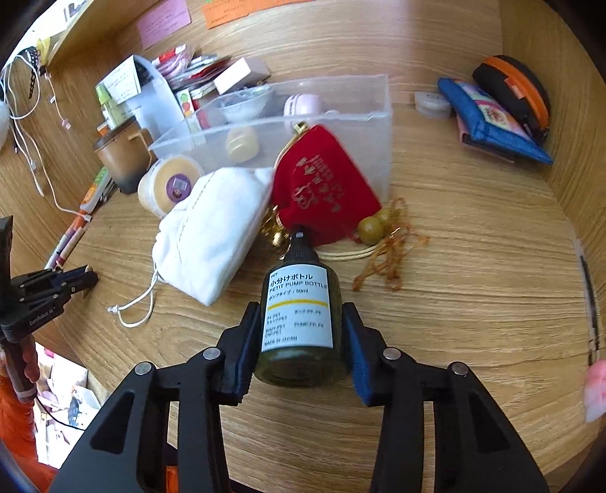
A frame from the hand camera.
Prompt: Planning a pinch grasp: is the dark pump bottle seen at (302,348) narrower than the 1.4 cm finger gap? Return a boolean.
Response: False

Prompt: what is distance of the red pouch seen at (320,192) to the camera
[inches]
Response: Roughly 6 in.

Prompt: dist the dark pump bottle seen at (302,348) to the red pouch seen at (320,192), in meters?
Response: Roughly 0.10 m.

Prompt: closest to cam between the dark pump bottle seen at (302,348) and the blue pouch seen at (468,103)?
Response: The dark pump bottle.

